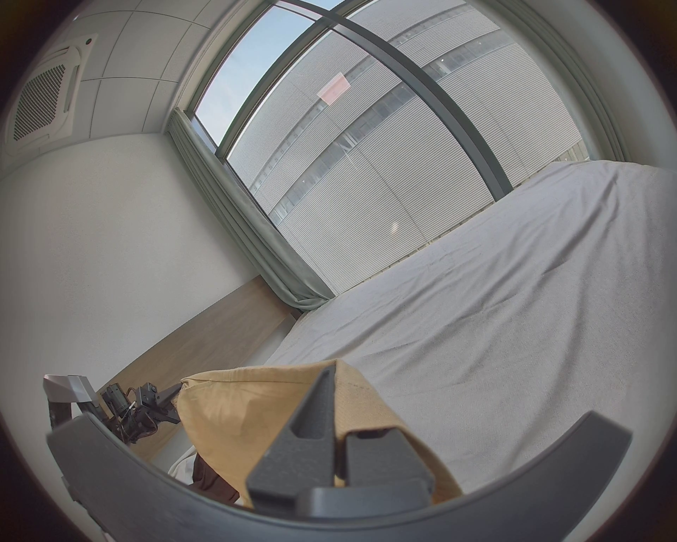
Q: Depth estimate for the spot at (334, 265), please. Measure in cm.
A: approximately 135.3 cm
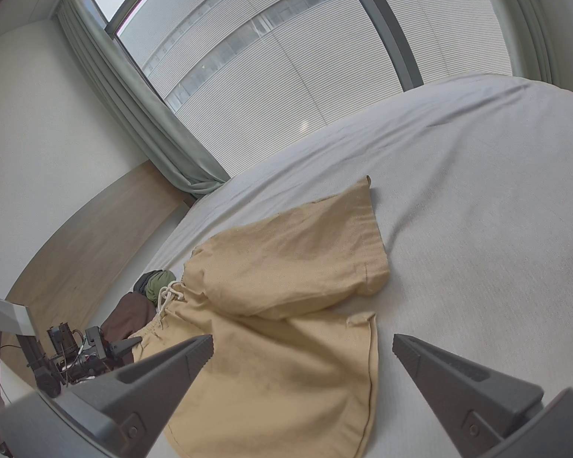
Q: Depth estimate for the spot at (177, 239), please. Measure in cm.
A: approximately 87.9 cm
